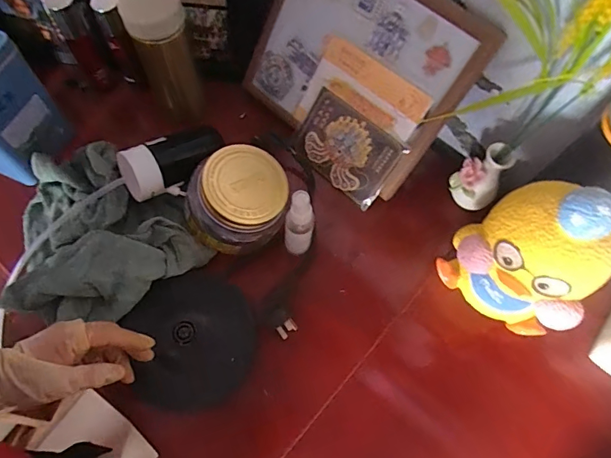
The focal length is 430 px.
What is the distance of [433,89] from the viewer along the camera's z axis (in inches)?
19.58

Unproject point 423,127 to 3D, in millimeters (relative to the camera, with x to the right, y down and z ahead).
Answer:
(140, -121, 512)

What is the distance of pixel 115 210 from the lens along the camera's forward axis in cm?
51.7

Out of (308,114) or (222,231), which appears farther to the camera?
(308,114)

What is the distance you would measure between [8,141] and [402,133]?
48.8cm

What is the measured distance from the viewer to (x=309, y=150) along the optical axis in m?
0.60

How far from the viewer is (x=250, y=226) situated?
1.534 ft

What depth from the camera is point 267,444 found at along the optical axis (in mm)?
459

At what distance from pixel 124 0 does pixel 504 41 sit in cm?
44.1

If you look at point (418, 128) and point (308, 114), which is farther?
point (308, 114)

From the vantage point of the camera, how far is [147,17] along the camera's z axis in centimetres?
49.5

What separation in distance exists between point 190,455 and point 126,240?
245 millimetres

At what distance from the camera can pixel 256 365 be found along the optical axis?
0.49m

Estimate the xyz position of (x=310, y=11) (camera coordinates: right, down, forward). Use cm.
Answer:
(0.6, -27.9, 55.1)

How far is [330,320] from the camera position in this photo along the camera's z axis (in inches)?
20.21

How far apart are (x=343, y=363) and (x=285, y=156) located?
304 mm

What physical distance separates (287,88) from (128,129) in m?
0.28

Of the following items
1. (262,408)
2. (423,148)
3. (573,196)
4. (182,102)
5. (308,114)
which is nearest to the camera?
(573,196)

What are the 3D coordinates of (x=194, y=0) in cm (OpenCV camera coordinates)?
(-14.9, -30.8, 57.3)

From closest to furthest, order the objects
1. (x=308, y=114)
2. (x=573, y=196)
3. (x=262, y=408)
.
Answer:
(x=573, y=196)
(x=262, y=408)
(x=308, y=114)

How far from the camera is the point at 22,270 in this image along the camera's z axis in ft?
1.71

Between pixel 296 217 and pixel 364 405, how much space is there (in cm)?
23.0
